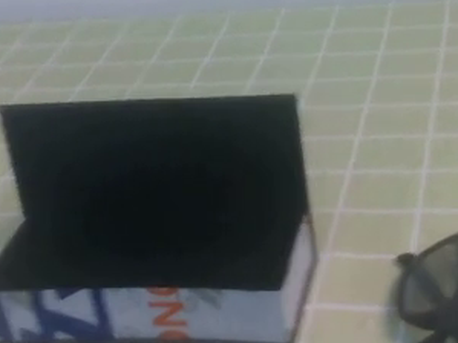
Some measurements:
width of the black lid located at <150, 192>?
a. 16 centimetres
b. 9 centimetres
c. 29 centimetres
d. 5 centimetres
Answer:
b. 9 centimetres
From where this photo was taken, how far away is the black lid located at <150, 192>?
a. 49 centimetres
b. 100 centimetres
Answer:
a. 49 centimetres
How long would the black lid located at <150, 192> be if I held it up to a ruler?
a. 8 centimetres
b. 22 centimetres
c. 16 centimetres
d. 11 centimetres
Answer:
c. 16 centimetres
